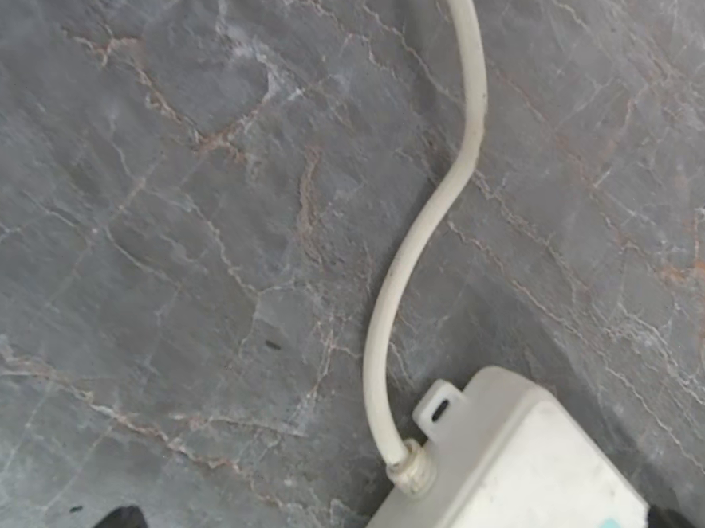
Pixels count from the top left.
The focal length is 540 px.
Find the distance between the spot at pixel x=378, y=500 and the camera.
165 mm
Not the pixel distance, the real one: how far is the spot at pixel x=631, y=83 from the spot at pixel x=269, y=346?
155 mm
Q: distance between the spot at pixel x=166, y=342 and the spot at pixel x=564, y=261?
128 mm
